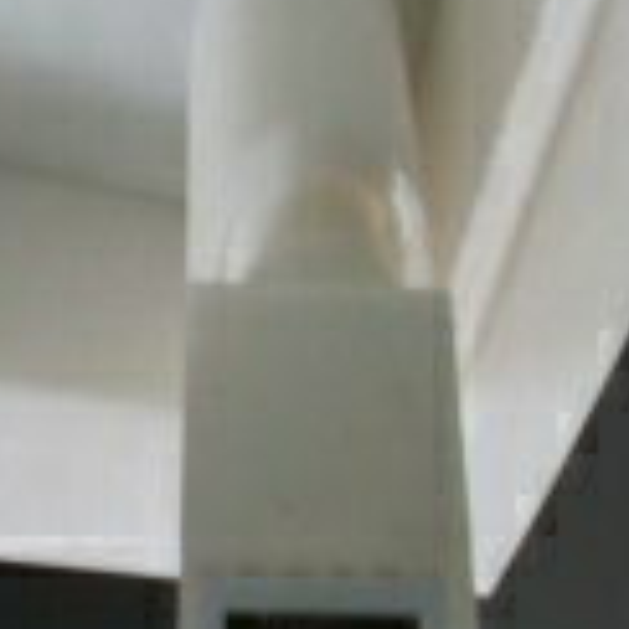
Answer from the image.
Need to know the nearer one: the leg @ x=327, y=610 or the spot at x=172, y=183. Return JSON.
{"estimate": "leg @ x=327, y=610"}

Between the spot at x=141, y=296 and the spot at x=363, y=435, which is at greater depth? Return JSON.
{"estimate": "spot at x=141, y=296"}

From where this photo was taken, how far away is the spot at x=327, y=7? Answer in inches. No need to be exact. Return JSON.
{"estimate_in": 4}

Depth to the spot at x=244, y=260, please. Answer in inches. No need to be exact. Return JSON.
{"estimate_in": 4}

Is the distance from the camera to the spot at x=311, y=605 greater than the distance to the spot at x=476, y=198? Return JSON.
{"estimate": false}

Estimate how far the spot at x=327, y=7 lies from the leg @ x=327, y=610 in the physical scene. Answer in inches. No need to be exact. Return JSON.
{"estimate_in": 2}

